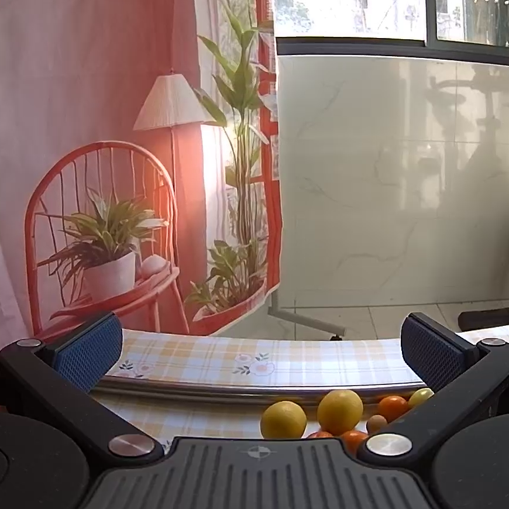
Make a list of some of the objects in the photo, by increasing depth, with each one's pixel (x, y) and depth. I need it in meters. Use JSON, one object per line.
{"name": "yellow round fruit", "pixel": [283, 419], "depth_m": 0.472}
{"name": "yellow round fruit", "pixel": [339, 411], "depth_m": 0.486}
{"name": "orange fruit", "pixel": [391, 408], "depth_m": 0.504}

